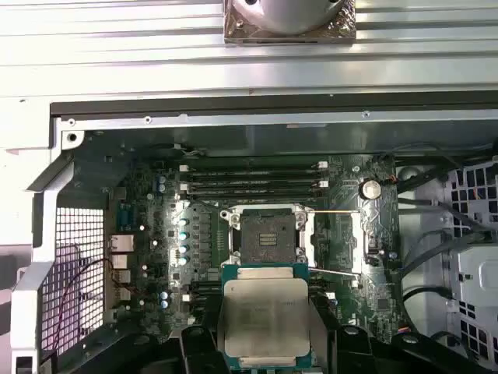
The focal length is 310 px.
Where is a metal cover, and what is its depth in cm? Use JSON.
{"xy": [267, 322], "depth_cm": 15.5}
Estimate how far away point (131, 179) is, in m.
0.34
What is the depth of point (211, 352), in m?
0.10
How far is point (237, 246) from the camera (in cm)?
33.3
